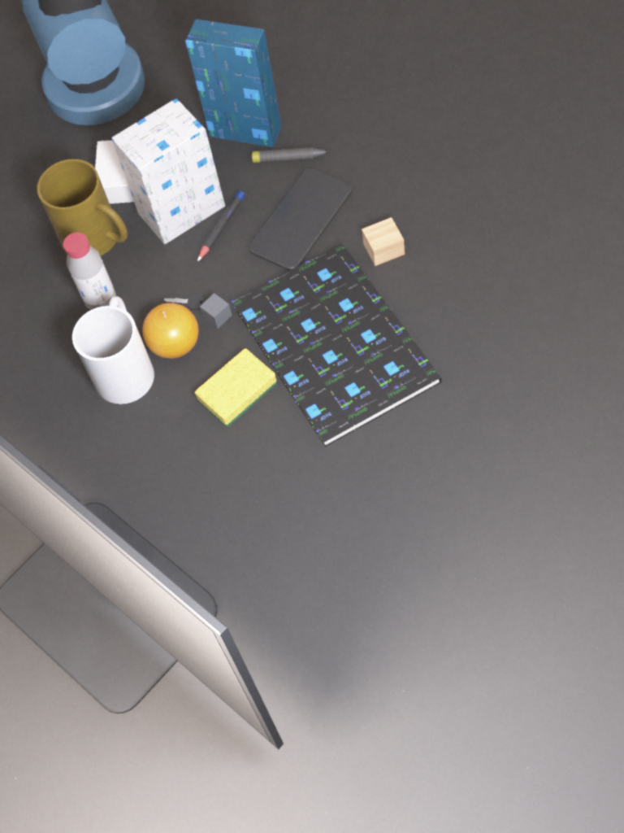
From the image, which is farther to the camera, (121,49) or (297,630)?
(121,49)

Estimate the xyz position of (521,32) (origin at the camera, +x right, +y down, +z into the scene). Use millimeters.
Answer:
(297, -545, 1781)

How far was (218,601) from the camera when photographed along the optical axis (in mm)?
1420

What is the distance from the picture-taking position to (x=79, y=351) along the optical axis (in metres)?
1.474

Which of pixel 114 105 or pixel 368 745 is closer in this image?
pixel 368 745

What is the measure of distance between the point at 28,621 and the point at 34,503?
0.325 metres

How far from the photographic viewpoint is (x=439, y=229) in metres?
1.634

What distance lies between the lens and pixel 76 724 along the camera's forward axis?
4.491ft

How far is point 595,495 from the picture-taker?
1.435 meters

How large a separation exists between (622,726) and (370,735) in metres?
0.264

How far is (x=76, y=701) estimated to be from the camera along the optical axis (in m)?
1.381

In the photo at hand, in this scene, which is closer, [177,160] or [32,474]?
[32,474]

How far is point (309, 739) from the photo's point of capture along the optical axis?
1336 mm

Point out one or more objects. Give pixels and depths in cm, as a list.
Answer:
- sponge (236, 387): 152.2 cm
- block (383, 242): 159.4 cm

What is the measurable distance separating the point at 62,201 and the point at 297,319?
36.4 cm

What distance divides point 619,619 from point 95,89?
1.011 metres

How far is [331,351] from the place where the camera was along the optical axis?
1.548m

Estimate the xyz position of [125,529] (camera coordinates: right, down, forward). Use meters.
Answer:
(-0.218, 0.131, 1.463)
